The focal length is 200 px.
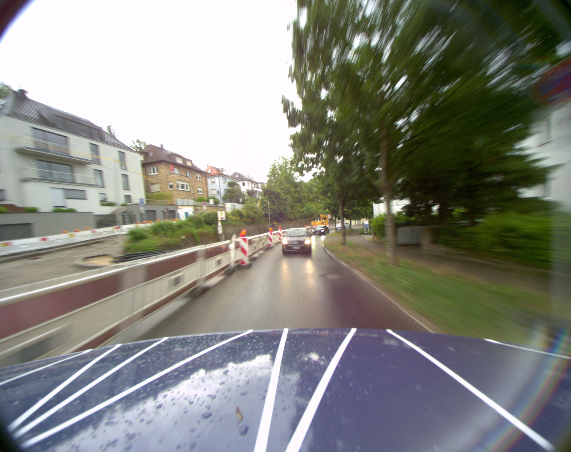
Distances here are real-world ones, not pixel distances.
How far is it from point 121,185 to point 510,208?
123 feet

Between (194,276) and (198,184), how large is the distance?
4392 centimetres

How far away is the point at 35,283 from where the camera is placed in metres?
8.93

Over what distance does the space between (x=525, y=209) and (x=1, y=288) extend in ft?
66.4

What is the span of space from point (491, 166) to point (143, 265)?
15898 millimetres

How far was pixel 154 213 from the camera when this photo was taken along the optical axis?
28333 mm

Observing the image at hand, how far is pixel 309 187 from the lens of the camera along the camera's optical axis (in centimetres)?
6268

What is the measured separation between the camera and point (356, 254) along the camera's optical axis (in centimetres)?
906

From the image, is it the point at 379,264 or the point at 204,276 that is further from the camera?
the point at 379,264

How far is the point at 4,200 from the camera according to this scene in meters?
19.5

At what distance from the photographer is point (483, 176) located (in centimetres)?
700

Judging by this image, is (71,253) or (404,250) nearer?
(404,250)

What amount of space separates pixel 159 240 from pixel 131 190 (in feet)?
67.3

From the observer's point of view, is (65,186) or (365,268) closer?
(365,268)

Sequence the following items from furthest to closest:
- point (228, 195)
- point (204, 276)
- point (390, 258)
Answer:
point (228, 195), point (390, 258), point (204, 276)

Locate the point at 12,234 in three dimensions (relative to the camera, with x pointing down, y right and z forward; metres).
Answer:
(0.47, -22.22, 16.26)

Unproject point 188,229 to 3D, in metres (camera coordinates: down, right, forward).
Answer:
(0.10, -8.99, 18.31)

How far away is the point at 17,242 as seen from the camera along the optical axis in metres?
14.9

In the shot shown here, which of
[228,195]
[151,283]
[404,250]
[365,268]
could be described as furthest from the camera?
[228,195]

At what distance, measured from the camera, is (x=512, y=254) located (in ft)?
19.8

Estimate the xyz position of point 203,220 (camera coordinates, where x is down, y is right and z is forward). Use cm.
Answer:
(-79, -883, 2123)

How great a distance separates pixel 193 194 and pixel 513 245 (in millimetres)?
45319

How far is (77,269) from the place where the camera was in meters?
11.0
